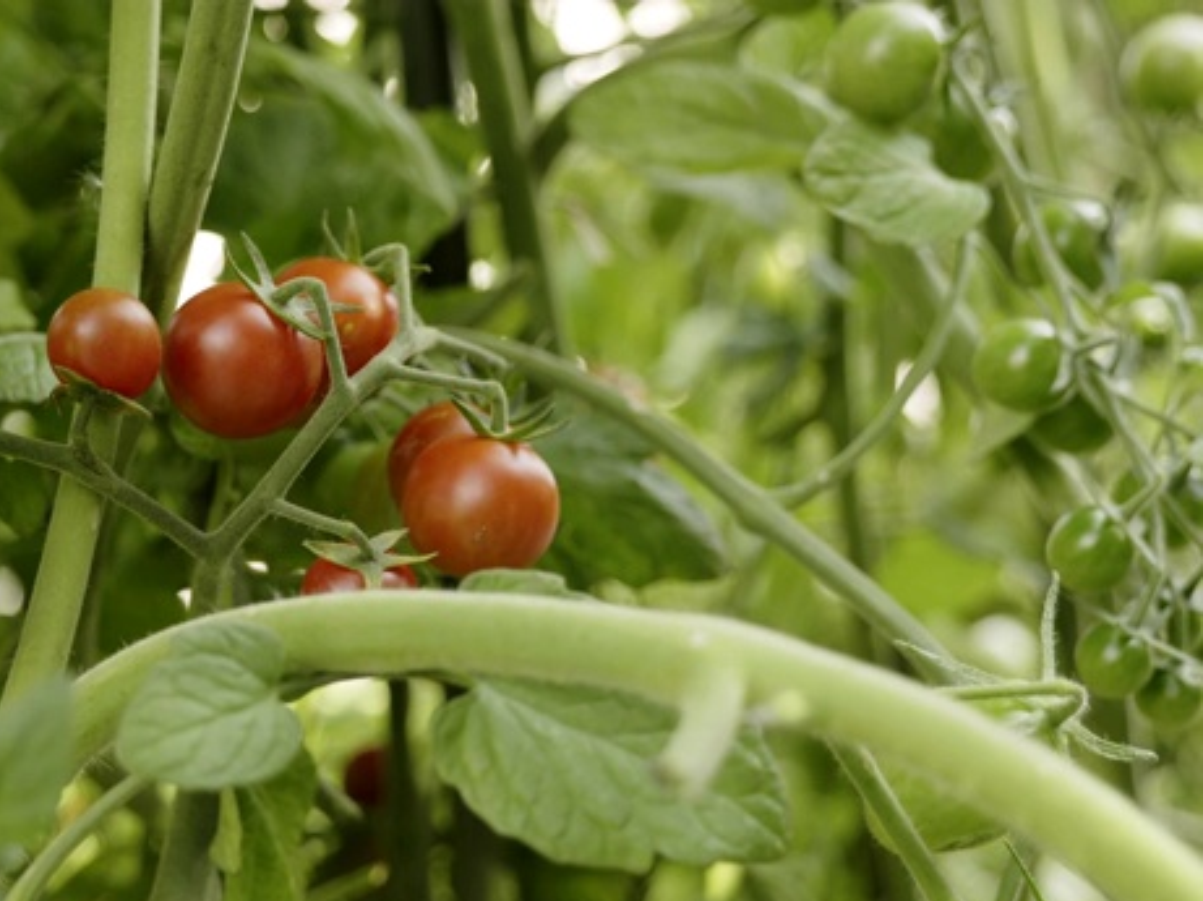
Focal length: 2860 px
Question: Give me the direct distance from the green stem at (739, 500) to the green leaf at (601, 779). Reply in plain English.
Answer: The green leaf at (601, 779) lies at a distance from the green stem at (739, 500) of about 165 mm.

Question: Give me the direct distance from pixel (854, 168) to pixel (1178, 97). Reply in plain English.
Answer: Pixel (1178, 97) lies at a distance from pixel (854, 168) of about 119 mm.

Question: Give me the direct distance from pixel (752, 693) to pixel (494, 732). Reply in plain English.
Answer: Pixel (494, 732) lies at a distance from pixel (752, 693) of about 58 mm.

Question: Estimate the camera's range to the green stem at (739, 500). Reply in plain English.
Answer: From where the picture was taken, the green stem at (739, 500) is about 567 mm away.

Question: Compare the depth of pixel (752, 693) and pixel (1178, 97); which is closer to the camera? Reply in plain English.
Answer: In this photo, of pixel (752, 693) and pixel (1178, 97), the one closer to the camera is pixel (752, 693).

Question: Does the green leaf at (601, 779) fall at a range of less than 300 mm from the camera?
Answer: No

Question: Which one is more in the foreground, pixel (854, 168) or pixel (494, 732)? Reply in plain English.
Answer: For pixel (854, 168) versus pixel (494, 732), closer to the camera is pixel (494, 732).

